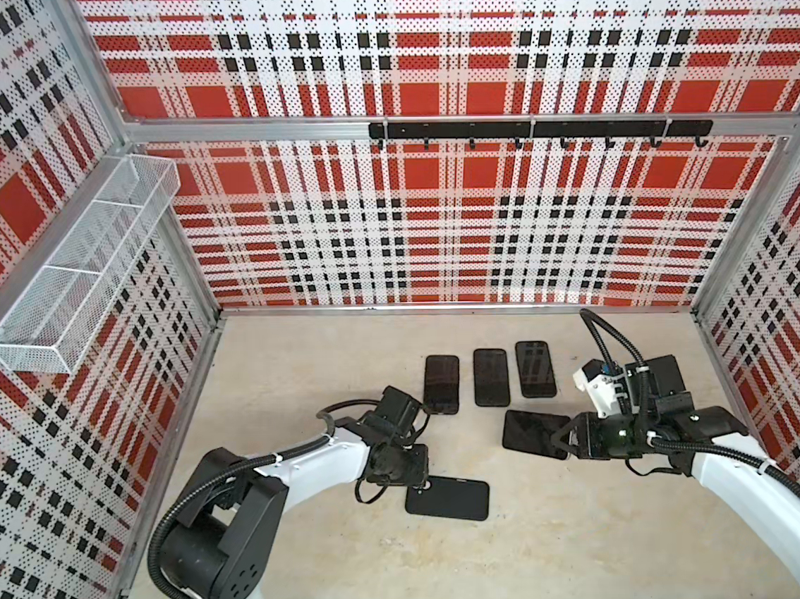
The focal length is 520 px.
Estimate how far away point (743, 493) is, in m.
0.518
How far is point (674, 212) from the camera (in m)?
1.078
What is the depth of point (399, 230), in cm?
112.0
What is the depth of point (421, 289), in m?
1.273
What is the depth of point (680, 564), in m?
0.860
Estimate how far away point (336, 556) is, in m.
0.868
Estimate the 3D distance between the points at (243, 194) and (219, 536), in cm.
76.6
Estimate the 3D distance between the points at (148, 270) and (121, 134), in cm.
25.1
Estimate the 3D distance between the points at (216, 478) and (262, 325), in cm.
77.7
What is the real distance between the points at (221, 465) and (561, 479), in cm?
64.4
